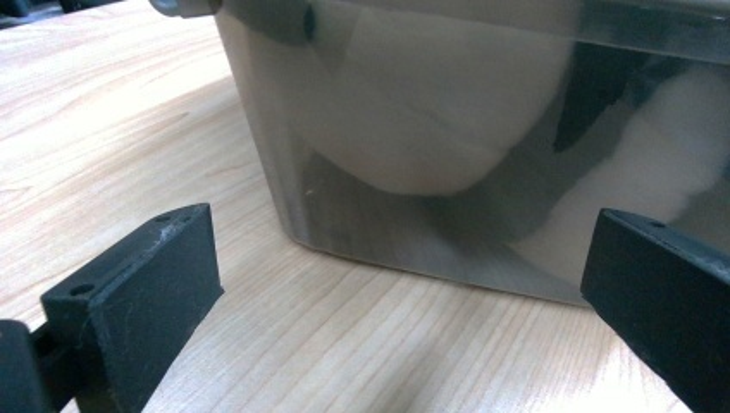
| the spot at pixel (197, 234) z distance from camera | 3.2 inches |
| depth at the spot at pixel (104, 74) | 10.4 inches |
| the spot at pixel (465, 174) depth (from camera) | 5.0 inches |
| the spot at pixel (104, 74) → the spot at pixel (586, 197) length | 12.1 inches |
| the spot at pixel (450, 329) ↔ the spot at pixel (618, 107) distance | 4.1 inches |
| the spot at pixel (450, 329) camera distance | 6.2 inches |
